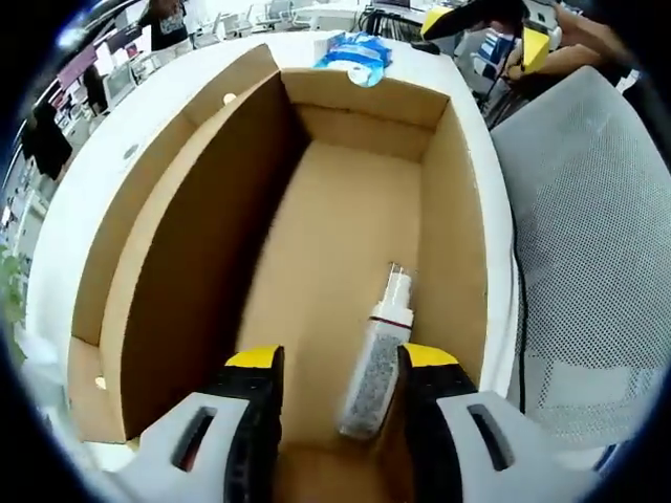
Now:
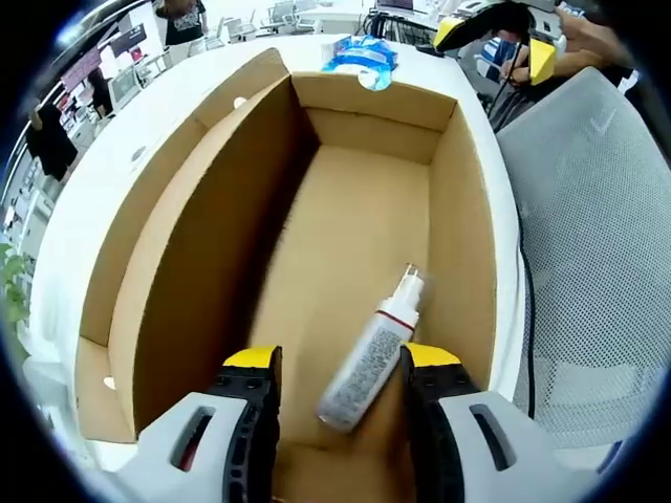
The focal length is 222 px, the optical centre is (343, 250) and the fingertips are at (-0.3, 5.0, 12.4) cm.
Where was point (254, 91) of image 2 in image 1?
[244, 88]
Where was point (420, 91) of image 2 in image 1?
[412, 88]
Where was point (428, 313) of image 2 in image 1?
[418, 314]
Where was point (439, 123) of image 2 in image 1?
[431, 120]
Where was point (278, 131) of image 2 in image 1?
[266, 128]
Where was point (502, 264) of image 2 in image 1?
[494, 264]
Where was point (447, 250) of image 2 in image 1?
[436, 251]
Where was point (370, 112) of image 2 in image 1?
[361, 109]
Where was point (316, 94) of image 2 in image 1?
[305, 91]
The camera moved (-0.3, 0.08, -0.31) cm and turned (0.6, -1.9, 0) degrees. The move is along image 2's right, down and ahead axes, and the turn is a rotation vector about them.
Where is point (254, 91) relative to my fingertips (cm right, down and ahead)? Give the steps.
Match in image 1: (244, 88)
Lens distortion: too large to triangulate
Depth ≈ 17.0 cm
Right of the camera ≈ -9.1 cm
Down from the camera ≈ -16.2 cm
Offset = (right, down, depth) - fingertips = (-9.1, -16.2, 17.0) - (-0.3, 5.0, 12.4) = (-8.8, -21.2, 4.6) cm
If I closed now, would that point be between the fingertips? no
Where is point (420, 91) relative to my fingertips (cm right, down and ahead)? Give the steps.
Match in image 1: (412, 88)
Lens distortion: too large to triangulate
Depth ≈ 14.3 cm
Right of the camera ≈ 6.5 cm
Down from the camera ≈ -13.3 cm
Offset = (right, down, depth) - fingertips = (6.5, -13.3, 14.3) - (-0.3, 5.0, 12.4) = (6.8, -18.3, 1.9) cm
If I closed now, would that point be between the fingertips? no
